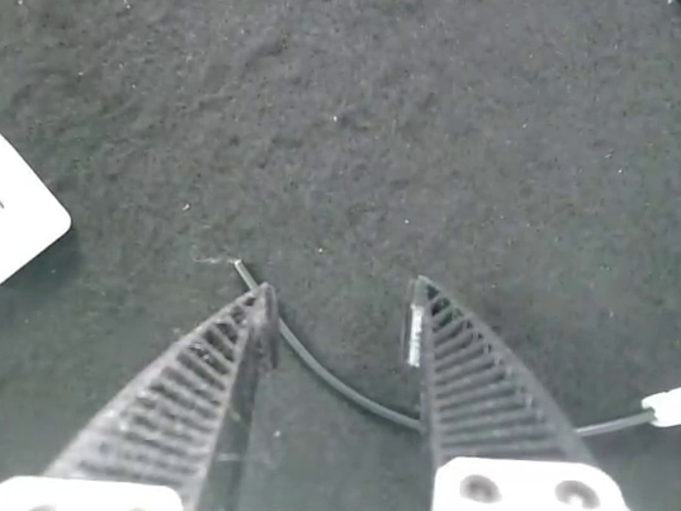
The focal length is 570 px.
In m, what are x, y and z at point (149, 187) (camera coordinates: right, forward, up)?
(-0.056, 0.166, 0.020)

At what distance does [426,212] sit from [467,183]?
0.015m

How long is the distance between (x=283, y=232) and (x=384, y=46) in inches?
2.65

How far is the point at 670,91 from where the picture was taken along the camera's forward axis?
0.592 ft

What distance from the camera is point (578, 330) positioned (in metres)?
0.165

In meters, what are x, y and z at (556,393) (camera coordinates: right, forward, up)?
(0.059, 0.162, -0.038)

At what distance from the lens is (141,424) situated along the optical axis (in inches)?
3.56

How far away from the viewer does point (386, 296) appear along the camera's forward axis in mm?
164

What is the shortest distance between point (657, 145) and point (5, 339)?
0.647 ft

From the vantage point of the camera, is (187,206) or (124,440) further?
(187,206)

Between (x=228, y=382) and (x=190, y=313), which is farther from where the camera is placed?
(x=190, y=313)

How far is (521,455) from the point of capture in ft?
0.287

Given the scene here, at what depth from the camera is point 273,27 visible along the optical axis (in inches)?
6.95

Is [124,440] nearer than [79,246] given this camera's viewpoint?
Yes

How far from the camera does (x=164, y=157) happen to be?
16.8 cm

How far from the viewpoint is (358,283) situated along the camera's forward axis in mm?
164

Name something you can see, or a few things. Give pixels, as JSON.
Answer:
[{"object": "thin black cord", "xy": [345, 396]}]

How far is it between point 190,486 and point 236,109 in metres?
0.118
